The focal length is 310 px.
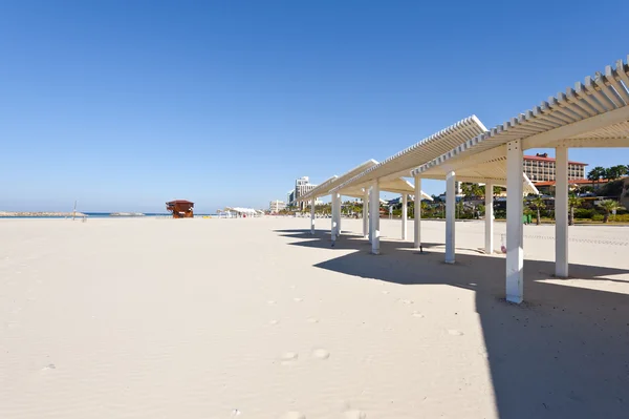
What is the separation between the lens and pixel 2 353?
367cm

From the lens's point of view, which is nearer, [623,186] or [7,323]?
[7,323]

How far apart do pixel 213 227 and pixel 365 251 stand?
67.2 feet

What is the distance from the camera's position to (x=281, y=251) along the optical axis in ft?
41.7

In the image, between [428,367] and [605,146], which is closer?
[428,367]

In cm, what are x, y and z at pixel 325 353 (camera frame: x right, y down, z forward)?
(13, 172, 370)

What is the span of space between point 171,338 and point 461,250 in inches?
489

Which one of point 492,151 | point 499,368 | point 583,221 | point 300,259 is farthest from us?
point 583,221

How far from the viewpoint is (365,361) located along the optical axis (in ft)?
11.5

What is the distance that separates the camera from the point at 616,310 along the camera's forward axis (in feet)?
17.1

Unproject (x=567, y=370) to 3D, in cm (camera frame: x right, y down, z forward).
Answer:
(269, 170, 328)

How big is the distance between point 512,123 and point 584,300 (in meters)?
3.67

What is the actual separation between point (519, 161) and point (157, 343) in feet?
22.0

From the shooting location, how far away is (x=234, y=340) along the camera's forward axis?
406 cm

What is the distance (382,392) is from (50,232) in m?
26.7

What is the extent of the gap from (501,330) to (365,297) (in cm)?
234

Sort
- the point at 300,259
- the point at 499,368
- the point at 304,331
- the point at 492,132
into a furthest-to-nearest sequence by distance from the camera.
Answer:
the point at 300,259 > the point at 492,132 > the point at 304,331 > the point at 499,368

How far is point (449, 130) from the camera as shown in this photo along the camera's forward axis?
8.43 meters

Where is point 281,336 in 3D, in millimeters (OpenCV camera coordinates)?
(-449, 1724, 4195)

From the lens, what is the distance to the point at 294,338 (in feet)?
13.5

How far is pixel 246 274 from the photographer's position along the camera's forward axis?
817 cm

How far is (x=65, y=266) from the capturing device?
30.1 ft

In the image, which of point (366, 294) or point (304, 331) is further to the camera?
point (366, 294)
